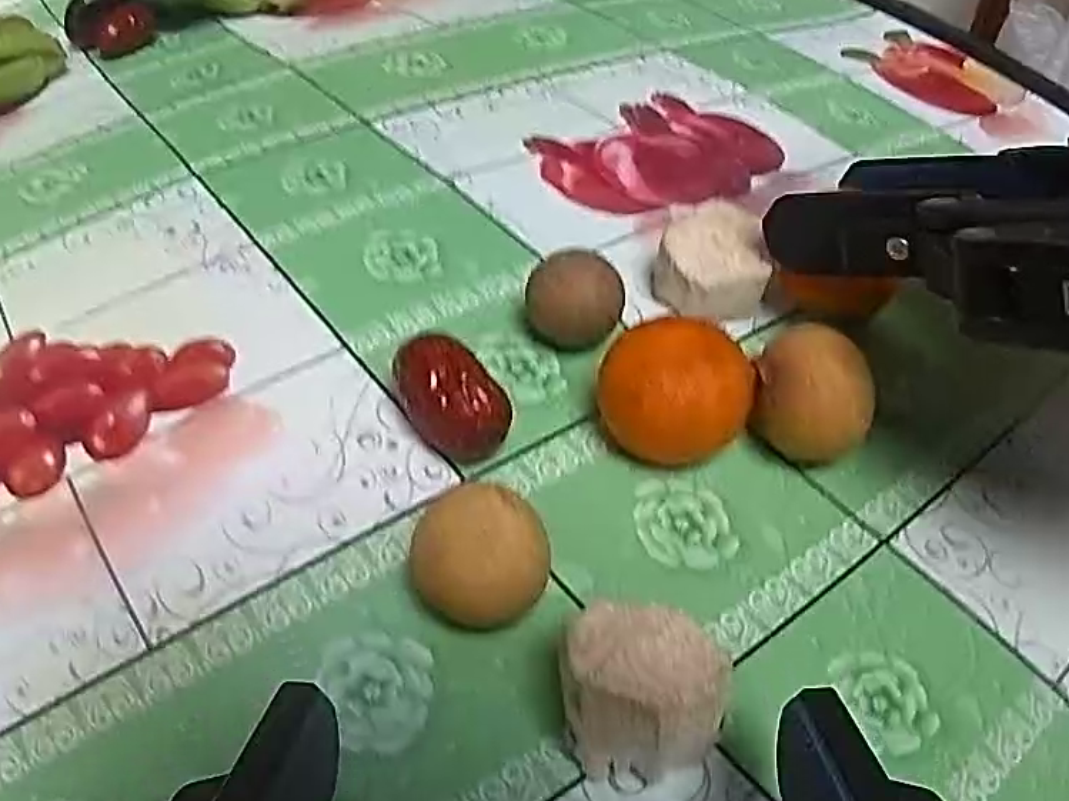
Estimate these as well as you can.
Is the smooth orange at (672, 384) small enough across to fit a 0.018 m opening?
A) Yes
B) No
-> B
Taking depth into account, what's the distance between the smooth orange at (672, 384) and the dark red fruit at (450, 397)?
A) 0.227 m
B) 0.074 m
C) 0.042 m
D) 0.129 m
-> C
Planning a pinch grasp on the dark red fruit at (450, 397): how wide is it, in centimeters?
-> 1.8 cm
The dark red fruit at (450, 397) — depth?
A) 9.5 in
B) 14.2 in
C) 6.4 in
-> C
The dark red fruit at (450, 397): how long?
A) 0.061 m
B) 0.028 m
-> B
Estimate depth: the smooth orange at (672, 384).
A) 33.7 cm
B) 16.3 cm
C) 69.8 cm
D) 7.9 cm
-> B
